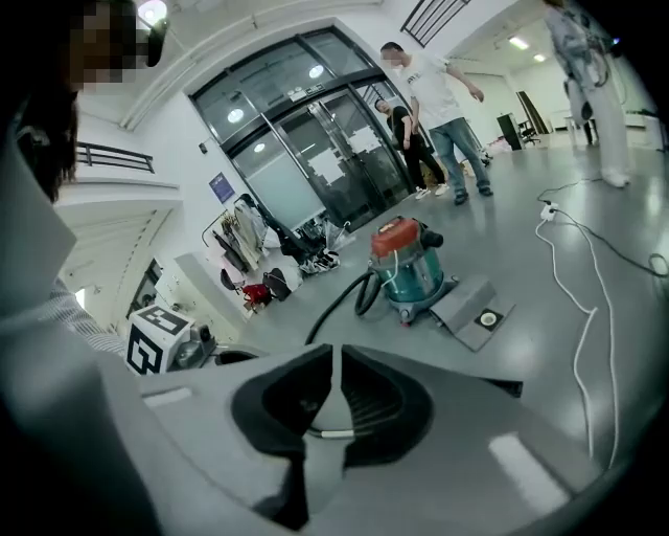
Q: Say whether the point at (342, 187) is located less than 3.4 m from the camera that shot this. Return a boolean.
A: true
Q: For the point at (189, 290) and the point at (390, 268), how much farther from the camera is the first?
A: ~1.46 m
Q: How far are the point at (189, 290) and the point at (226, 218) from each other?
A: ~1.39 m
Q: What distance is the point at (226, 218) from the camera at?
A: ~2.03 m
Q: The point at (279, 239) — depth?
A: ~2.21 m
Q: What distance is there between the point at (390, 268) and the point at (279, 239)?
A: ~1.94 m
